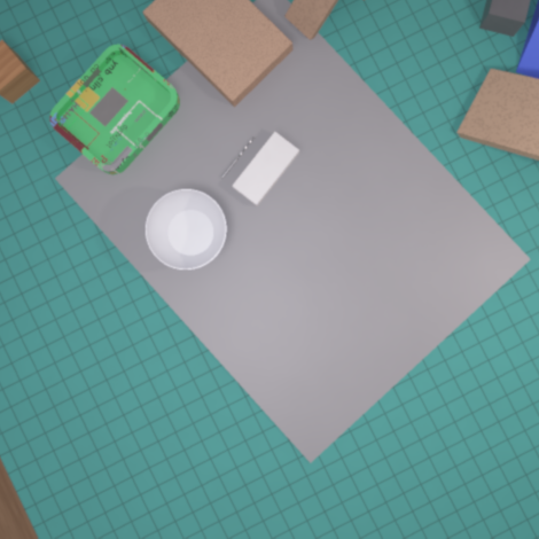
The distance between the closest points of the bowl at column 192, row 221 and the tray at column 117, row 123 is 66 mm.
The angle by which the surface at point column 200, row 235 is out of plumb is 90°.
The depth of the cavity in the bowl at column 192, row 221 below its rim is 35 mm.
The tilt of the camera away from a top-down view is 4°.
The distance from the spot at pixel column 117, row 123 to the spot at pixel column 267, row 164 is 186 mm.
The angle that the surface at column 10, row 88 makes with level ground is 89°.
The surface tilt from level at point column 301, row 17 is 47°.
